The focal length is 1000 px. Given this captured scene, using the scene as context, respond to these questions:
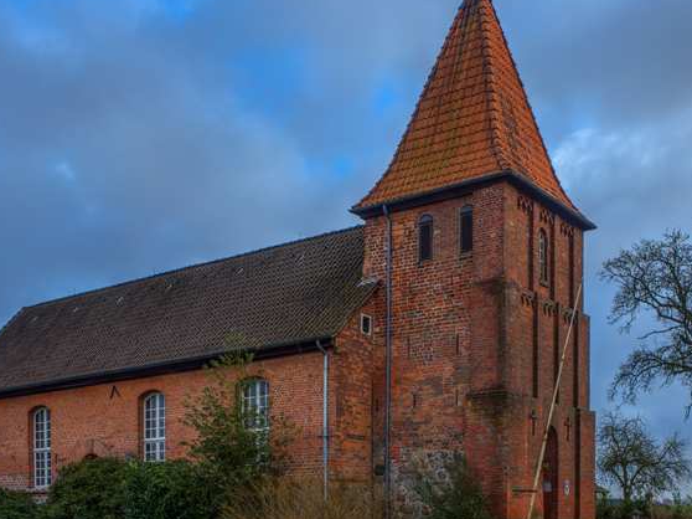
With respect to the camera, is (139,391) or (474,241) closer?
(474,241)

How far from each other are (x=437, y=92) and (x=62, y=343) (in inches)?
654

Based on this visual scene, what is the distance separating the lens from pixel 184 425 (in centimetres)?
2809

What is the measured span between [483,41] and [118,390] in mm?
15100

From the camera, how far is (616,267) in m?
35.8

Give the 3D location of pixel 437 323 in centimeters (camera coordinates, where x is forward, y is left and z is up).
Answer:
(2498, -227, -159)

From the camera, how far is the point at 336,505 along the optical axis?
72.0 ft

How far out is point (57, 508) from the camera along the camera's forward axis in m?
26.0

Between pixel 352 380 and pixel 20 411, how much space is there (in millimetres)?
14806

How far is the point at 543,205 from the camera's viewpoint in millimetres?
26262

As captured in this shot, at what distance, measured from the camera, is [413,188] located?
26.2 metres

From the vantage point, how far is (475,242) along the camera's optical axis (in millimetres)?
24523

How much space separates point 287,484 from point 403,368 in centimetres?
454

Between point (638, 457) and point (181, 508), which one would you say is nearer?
point (181, 508)

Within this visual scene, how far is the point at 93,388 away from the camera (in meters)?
31.8

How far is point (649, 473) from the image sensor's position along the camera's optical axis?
3831 centimetres

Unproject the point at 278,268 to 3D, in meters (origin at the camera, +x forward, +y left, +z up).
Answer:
(30.61, 2.06, -0.28)

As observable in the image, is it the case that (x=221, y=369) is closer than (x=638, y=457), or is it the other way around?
(x=221, y=369)

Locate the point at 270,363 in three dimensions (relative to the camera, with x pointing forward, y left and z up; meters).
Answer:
(26.31, 1.96, -2.71)

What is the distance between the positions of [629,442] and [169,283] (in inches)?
736

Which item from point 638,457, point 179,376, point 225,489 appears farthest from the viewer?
point 638,457

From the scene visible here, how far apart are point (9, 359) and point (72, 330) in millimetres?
3239

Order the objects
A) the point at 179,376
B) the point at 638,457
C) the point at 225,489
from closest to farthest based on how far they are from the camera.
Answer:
the point at 225,489, the point at 179,376, the point at 638,457
